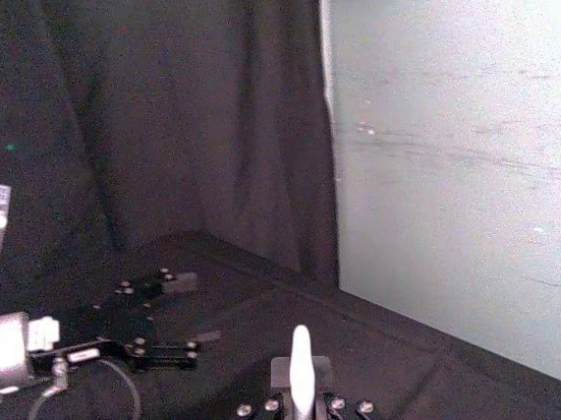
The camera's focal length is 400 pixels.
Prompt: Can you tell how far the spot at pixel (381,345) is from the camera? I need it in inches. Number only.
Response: 18.9

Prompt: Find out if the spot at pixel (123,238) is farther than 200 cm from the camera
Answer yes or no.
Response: no

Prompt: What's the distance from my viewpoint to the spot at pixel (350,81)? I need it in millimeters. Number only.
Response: 841

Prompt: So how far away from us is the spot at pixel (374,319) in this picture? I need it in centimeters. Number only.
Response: 52.7

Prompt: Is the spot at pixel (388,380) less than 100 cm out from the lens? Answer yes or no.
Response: yes

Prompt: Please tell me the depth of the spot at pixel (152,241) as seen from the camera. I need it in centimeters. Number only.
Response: 83.5

